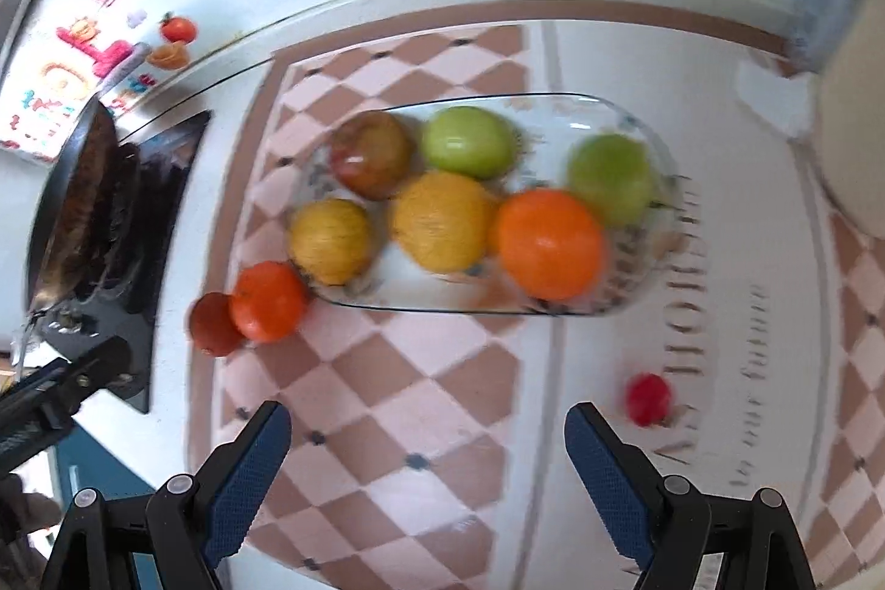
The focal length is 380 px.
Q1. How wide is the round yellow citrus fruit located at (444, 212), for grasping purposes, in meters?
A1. 0.055m

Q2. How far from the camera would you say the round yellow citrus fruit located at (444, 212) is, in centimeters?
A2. 19.6cm

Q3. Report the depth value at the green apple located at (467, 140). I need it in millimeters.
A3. 212mm

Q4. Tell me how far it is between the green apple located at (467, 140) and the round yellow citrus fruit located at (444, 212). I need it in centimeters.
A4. 5.5cm

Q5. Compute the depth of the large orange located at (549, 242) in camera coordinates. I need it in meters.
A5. 0.178m

